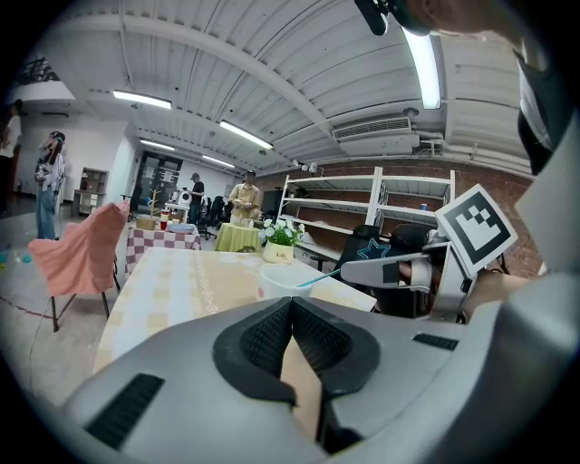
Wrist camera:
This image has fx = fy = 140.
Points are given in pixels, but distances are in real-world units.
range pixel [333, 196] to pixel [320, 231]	0.8 meters.
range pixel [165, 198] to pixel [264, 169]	3.9 meters.
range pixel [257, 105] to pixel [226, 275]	2.9 meters.
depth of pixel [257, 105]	1.9 meters.
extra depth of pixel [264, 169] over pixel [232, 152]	1.0 meters.
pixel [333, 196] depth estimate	2.9 meters.
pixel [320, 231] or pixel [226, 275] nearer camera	Pixel [226, 275].
